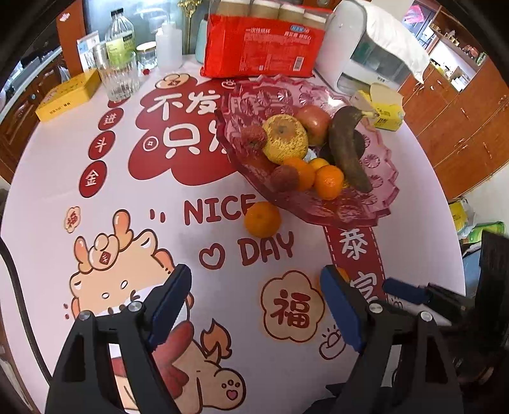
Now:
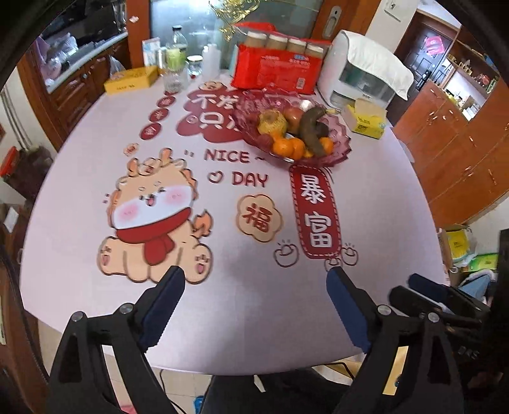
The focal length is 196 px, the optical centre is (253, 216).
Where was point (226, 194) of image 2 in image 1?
[238, 285]
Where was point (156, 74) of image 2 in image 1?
[97, 80]
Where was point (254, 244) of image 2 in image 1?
[294, 348]
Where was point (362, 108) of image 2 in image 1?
[380, 95]
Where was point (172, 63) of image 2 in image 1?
[116, 59]
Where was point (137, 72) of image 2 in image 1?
[74, 83]
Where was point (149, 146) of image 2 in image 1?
[95, 211]
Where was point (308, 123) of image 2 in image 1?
[345, 137]
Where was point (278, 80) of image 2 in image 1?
[269, 61]
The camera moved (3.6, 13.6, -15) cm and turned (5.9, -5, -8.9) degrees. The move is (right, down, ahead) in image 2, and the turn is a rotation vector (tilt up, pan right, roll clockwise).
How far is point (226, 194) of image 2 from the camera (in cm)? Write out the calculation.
Same point in image 1: (238, 285)
Lens distortion: small
Without the rotation = (238, 285) rotated by (-5.9, 5, 8.9) degrees = (242, 306)
Parallax in y = 306 − 194 = 112 px
Pixels from centre = 306 − 216 = 90 px
Depth = (focal length × move down − pixels from centre × move ahead) ÷ parallax = (196 × 13.6 − 90 × (-15)) ÷ 112 = (2665.6 − (-1350)) ÷ 112 = 4015.6 ÷ 112 = 35.9 cm
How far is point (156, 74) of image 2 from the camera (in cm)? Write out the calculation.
Same point in image 1: (97, 80)
Lens distortion: too large to triangulate
Estimated depth ≈ 49.2 cm
